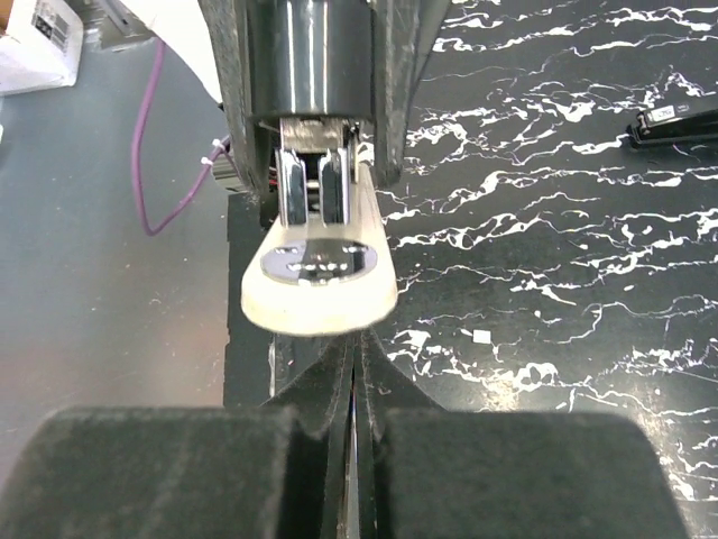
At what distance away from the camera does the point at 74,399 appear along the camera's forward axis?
0.495 metres

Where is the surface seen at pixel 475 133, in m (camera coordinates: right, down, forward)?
(0.139, -0.170, 0.529)

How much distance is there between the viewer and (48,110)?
0.655 metres

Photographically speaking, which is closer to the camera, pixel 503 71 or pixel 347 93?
pixel 347 93

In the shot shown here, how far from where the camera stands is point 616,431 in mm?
33

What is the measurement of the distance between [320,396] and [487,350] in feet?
1.273

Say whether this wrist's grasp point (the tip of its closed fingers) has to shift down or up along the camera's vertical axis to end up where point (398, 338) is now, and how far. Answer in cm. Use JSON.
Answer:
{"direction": "down", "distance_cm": 4.8}

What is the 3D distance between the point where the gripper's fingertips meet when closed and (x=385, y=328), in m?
0.321

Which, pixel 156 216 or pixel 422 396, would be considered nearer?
pixel 422 396

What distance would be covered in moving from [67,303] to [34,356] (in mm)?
71

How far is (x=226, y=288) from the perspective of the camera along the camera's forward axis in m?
0.510

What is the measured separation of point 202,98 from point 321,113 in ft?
2.019

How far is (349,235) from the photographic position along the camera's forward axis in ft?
0.347

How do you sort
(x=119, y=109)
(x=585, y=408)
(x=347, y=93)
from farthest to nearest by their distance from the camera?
(x=119, y=109), (x=585, y=408), (x=347, y=93)

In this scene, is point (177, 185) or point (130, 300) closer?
point (130, 300)

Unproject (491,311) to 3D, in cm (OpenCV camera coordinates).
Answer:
(13.7, 3.9, 45.6)

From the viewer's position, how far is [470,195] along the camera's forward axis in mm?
503

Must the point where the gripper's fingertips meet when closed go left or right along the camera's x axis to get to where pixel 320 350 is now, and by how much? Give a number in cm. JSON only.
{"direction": "left", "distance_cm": 4.1}

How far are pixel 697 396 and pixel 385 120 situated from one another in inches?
18.02

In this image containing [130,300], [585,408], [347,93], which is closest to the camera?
[347,93]

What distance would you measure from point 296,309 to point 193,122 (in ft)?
1.950

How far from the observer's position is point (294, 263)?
0.098 m

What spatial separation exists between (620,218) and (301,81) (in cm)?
48.6

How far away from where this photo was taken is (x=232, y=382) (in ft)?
1.545

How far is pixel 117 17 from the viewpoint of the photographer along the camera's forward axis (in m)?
0.664

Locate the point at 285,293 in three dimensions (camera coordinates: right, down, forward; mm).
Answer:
(-16, 4, 93)

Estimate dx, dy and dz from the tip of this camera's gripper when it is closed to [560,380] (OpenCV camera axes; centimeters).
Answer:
(19.6, 8.3, 27.5)
